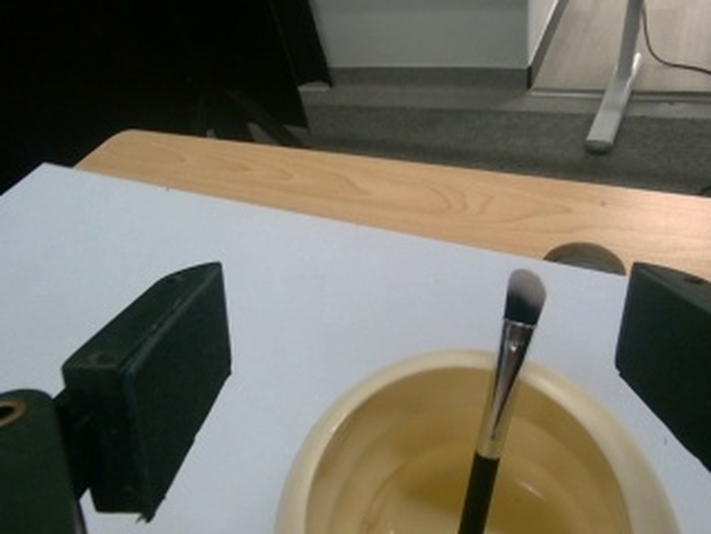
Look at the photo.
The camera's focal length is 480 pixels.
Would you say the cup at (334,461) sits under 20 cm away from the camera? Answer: Yes.
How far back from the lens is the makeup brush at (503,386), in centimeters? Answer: Depth: 13 cm.
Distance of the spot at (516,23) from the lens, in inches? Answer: The spot at (516,23) sits about 57 in away.
